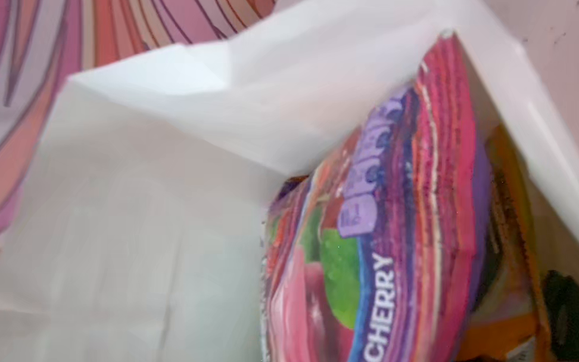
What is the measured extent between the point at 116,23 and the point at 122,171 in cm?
37.5

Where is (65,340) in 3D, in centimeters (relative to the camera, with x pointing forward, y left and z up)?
(15.3, 7.5, -5.2)

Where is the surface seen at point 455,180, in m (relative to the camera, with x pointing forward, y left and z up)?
(0.080, -0.035, 0.000)

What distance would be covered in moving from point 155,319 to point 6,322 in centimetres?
4.8

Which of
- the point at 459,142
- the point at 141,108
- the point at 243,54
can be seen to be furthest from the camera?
the point at 141,108

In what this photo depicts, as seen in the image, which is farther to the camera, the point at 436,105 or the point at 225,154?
the point at 225,154

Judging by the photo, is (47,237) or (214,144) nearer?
(47,237)

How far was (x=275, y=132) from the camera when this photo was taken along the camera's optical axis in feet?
0.53

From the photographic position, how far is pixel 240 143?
6.77 inches

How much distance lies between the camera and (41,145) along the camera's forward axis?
5.47 inches

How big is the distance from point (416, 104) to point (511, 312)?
0.315 feet

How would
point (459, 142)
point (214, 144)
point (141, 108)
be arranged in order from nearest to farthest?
point (459, 142), point (141, 108), point (214, 144)

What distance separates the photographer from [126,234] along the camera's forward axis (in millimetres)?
165

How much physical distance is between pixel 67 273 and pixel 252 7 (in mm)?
486

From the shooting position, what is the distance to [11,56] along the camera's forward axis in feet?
1.43

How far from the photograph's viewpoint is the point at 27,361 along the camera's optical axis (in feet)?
0.47

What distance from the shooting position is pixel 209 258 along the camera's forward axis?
19.1 centimetres

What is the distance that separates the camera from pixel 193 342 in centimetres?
18.5

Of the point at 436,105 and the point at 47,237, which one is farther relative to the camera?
the point at 47,237

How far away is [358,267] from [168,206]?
0.358 ft

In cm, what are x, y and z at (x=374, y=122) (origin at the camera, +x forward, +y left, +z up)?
(9.9, -2.2, 1.3)

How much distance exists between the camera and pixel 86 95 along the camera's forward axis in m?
0.14

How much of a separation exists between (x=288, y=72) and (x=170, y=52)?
3.1 centimetres
